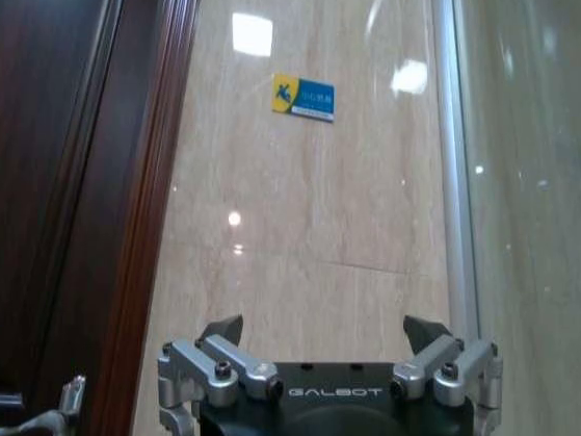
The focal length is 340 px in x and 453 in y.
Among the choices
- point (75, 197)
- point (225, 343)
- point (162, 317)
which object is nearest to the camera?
point (225, 343)

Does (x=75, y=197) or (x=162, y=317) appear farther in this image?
(x=75, y=197)

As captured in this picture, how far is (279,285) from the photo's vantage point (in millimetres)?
560

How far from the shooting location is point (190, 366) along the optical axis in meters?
0.142

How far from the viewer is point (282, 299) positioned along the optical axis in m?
0.556

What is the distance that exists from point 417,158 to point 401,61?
0.557 feet

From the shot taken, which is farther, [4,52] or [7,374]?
[4,52]

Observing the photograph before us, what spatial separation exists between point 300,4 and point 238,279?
45.0cm

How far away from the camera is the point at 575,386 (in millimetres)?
573

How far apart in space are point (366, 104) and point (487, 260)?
31.5 cm

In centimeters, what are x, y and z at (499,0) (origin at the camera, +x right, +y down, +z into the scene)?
(47.8, -37.2, 74.8)

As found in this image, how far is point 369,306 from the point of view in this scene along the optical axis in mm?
571

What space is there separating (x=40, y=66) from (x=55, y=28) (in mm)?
73

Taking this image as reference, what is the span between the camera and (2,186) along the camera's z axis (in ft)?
2.095

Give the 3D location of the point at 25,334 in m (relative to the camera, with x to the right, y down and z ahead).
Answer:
(-0.436, 0.144, 0.582)

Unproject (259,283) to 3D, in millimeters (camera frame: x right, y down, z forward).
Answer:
(-49, 80, 557)

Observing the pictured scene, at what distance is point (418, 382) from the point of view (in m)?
0.126

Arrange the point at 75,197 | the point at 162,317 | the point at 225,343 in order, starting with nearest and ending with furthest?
the point at 225,343, the point at 162,317, the point at 75,197

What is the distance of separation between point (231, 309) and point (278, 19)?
17.44 inches

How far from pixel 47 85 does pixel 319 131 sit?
54.8 cm

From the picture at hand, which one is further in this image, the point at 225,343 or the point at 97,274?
the point at 97,274

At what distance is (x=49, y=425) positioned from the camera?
51.8cm

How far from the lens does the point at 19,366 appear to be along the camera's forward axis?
570 mm
